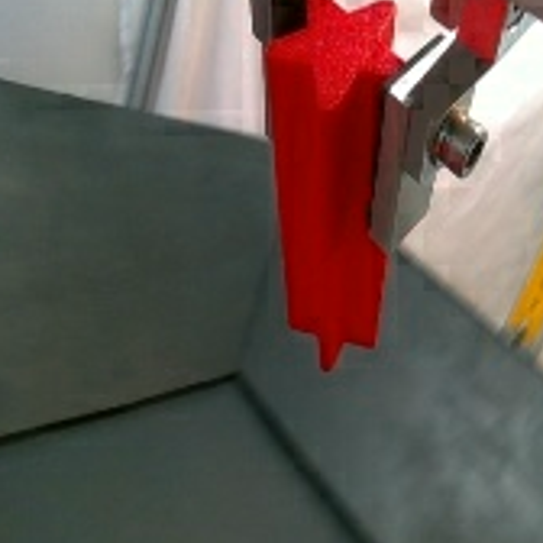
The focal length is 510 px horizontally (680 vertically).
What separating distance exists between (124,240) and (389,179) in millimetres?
384

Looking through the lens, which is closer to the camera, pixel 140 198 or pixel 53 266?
pixel 53 266

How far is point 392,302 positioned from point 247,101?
44.3cm

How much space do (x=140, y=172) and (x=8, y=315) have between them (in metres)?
0.15

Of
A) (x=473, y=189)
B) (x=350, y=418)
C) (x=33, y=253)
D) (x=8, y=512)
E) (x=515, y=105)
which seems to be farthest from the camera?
(x=473, y=189)

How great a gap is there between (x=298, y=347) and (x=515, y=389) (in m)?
0.21

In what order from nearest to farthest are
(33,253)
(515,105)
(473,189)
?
(33,253) → (515,105) → (473,189)

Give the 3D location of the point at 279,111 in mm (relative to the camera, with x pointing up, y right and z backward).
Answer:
(29, 2, -122)

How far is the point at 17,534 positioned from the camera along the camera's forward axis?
337 millimetres

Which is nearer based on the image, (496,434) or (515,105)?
(496,434)

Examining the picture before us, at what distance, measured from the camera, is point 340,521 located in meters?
0.45

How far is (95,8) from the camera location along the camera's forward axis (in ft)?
3.03

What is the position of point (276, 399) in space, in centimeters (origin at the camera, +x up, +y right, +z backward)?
(-9.7, 0.6, -51.5)

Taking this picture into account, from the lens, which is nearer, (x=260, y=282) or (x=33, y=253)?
(x=33, y=253)

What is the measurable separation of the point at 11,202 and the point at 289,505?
0.29 m

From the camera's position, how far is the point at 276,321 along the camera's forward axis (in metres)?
0.56

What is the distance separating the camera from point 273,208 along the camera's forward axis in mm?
610

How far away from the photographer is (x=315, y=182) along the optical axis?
0.402ft

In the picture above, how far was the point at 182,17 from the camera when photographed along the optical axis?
93.4cm

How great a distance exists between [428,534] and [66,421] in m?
0.31

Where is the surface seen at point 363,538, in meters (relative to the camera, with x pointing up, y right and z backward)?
(-0.176, 0.081, -0.441)

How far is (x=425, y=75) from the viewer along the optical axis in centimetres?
10.4

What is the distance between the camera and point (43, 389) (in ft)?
1.31
